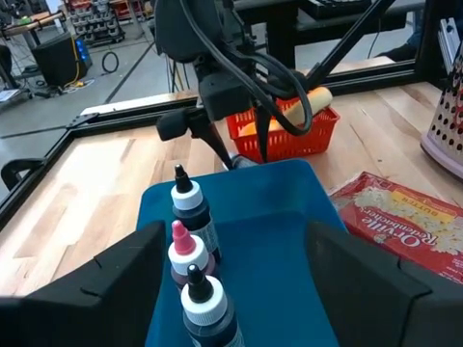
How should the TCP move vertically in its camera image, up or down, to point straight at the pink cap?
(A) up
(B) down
B
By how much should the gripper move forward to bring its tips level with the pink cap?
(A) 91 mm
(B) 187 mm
A
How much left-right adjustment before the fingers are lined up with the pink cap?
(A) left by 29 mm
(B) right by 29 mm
A
